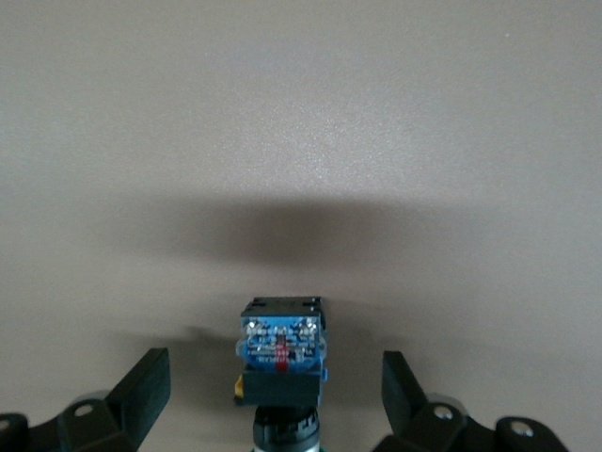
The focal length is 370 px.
Query: Tell me how far the end effector's fingertips are from the button at x=280, y=353.
Result: 0.8 inches
